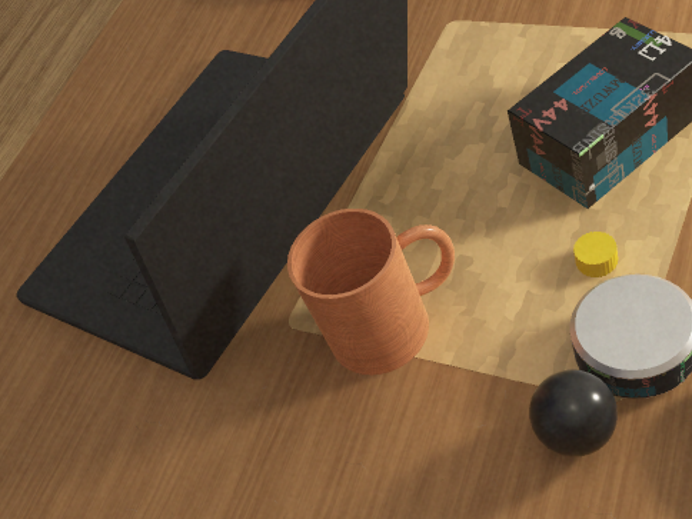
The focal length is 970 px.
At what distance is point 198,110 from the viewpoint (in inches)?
37.99

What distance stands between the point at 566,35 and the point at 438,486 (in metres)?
0.455

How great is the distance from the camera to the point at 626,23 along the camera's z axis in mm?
785

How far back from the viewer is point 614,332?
645 millimetres

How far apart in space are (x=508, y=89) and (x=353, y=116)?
0.154m

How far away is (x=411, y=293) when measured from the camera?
694 millimetres

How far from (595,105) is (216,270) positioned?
0.313 m

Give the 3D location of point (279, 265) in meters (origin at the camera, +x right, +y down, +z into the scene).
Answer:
(-0.055, 0.005, 0.808)

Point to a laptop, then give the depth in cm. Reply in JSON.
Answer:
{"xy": [235, 176], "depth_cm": 66.6}

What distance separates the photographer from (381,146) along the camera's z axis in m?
0.874

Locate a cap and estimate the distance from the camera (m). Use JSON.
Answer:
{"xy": [595, 253], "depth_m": 0.713}

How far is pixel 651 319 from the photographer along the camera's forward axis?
25.32 inches

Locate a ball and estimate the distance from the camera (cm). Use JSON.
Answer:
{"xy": [574, 413], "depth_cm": 59.8}

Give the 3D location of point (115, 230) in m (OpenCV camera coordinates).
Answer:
(-0.211, -0.026, 0.892)

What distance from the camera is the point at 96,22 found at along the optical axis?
2584 mm

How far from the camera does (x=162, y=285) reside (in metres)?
0.639

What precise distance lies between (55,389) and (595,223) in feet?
1.518
